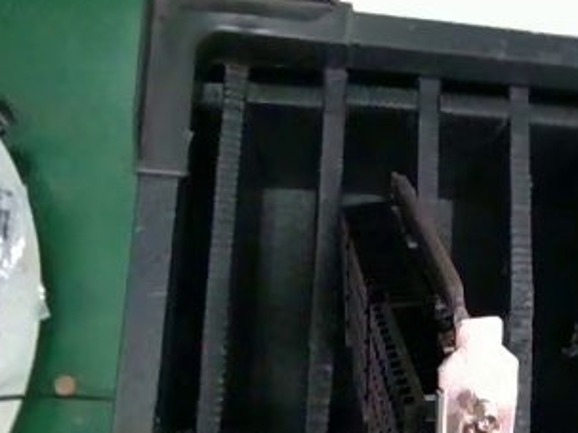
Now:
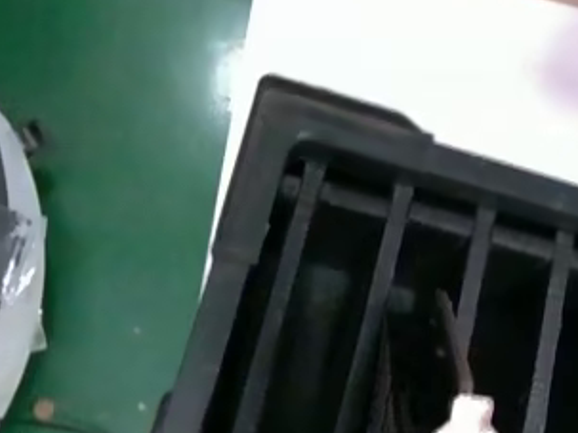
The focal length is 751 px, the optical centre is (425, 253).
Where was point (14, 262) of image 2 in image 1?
[2, 235]
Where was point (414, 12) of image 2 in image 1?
out of view
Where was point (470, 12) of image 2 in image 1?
out of view
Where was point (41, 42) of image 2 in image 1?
out of view
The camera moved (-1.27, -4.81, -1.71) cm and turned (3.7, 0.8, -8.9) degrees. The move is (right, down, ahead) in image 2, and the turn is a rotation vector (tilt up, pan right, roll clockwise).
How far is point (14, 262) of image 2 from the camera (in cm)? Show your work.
In image 1: (2, 235)
Lens distortion: small
Corrected for the turn = (2, 235) rotated by (-3.7, -0.8, 8.9) degrees = (-7, 217)
Shift in y = 217 - 262 = -45 px
Pixels from centre = 217 - 253 = -36 px
Depth = (focal length · move down - pixels from centre · move ahead) / shift = (751 · (-4.81) - (-36) · (-1.71)) / (-45) = (-3612.31 - 61.56) / (-45) = -3673.87 / (-45) = 81.6 cm
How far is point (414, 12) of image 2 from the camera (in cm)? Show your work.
In image 1: out of view, so can't triangulate
Depth ≈ 50.3 cm
